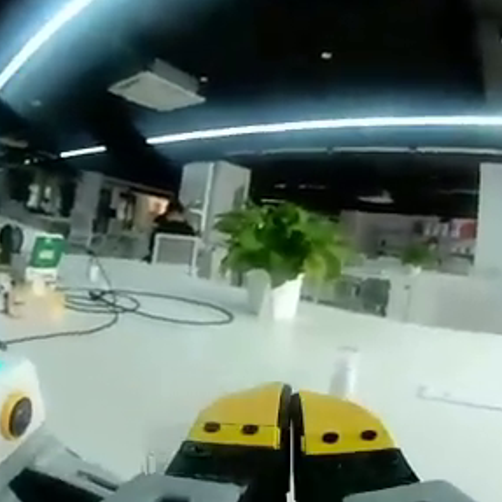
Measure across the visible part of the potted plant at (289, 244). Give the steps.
Real size ≈ 26.4 cm
Edge pixels: (243, 276), (327, 219)
Size in pixels = √((327 - 243)² + (276 - 219)²) = 102 px
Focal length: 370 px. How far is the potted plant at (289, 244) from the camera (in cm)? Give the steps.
Depth = focal length · real size / size in pixels = 370 · 26.4 / 102 = 95.8 cm
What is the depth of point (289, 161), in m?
5.253
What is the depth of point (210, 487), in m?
0.053
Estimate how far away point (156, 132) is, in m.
4.862
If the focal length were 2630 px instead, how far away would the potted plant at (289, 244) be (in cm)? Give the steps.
Depth = focal length · real size / size in pixels = 2630 · 26.4 / 102 = 680.7 cm
